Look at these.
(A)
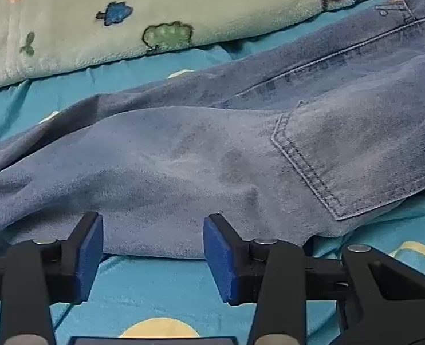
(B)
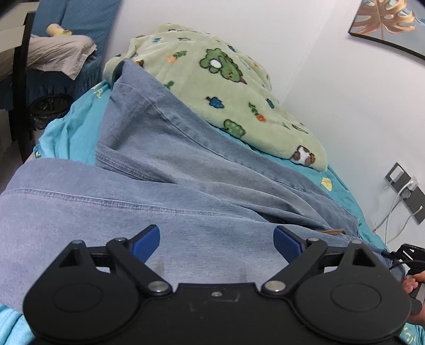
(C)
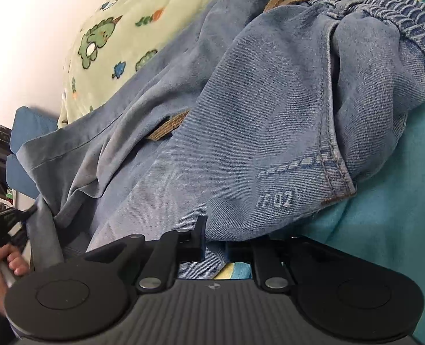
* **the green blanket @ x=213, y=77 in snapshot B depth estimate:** 23.1 inches.
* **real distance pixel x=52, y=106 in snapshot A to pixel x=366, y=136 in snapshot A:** 17.1 inches.
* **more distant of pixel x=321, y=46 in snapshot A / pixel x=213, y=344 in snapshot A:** Pixel x=321, y=46 in snapshot A.
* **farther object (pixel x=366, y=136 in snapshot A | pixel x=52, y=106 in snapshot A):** Pixel x=52, y=106 in snapshot A.
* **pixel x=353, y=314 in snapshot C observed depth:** 1.4 inches.
